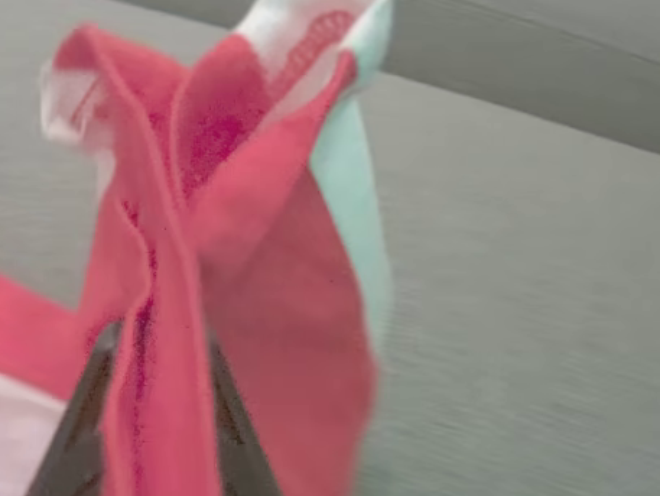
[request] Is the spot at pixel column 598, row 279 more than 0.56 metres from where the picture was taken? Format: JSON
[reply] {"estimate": false}
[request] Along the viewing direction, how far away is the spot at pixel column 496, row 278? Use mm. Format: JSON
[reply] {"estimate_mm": 262}
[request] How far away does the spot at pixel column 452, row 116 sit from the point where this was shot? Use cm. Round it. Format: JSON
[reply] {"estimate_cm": 31}
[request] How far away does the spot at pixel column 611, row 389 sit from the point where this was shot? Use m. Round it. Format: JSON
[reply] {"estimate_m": 0.25}
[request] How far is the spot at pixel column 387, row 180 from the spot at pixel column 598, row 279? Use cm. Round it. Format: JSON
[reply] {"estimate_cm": 8}
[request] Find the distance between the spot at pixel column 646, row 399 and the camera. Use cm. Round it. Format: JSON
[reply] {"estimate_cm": 25}
